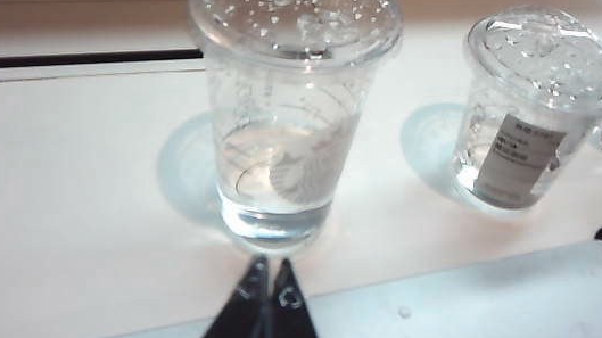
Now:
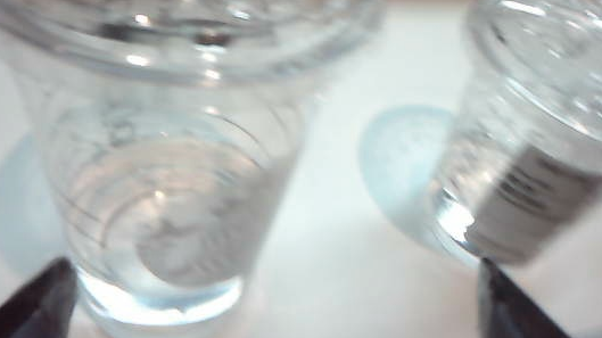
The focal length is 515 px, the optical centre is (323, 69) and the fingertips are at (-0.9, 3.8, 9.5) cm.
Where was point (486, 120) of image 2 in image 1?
[483, 103]
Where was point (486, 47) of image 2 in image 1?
[479, 55]
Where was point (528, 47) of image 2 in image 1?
[508, 52]
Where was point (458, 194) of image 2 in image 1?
[470, 159]
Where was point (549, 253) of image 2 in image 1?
[545, 200]
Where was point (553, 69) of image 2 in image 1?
[524, 66]
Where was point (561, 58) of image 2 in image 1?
[531, 58]
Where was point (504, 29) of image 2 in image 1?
[492, 41]
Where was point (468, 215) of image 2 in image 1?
[476, 171]
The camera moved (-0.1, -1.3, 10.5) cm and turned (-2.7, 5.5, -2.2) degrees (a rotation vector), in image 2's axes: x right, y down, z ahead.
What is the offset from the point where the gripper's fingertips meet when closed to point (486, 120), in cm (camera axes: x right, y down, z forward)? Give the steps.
In image 1: (483, 103)
Lens distortion: small
Corrected for the turn = (483, 103) rotated by (2.7, -5.5, 2.2) degrees = (429, 83)
Parallax in x = 429 − 486 = -57 px
Pixels from centre = 429 − 323 = 106 px
Depth = (focal length × move right − pixels from centre × move ahead) / parallax = (515 × (-0.1) − 106 × 10.5) / (-57) = (-51.5 − 1113) / (-57) = -1164.5 / (-57) = 20.4 cm
Right of the camera = (x − centre x) × depth / focal length = (486 − 323) × 20.4 / 515 = 6.5 cm
Down from the camera = (y − centre y) × depth / focal length = (120 − 69) × 20.4 / 515 = 2.0 cm
From the fingertips = (right, down, depth) − fingertips = (6.5, 2.0, 20.4) − (-0.9, 3.8, 9.5) = (7.4, -1.8, 10.9) cm
Between the fingers? no
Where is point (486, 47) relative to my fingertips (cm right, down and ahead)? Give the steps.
In image 1: (479, 55)
Lens distortion: small
Corrected for the turn = (479, 55) rotated by (2.7, -5.5, 2.2) degrees = (428, 36)
Parallax in x = 428 − 486 = -58 px
Pixels from centre = 428 − 323 = 105 px
Depth = (focal length × move right − pixels from centre × move ahead) / parallax = (515 × (-0.1) − 105 × 10.5) / (-58) = (-51.5 − 1102.5) / (-58) = -1154 / (-58) = 19.9 cm
Right of the camera = (x − centre x) × depth / focal length = (486 − 323) × 19.9 / 515 = 6.3 cm
Down from the camera = (y − centre y) × depth / focal length = (47 − 69) × 19.9 / 515 = -0.9 cm
From the fingertips = (right, down, depth) − fingertips = (6.3, -0.9, 19.9) − (-0.9, 3.8, 9.5) = (7.2, -4.7, 10.4) cm
Between the fingers? no
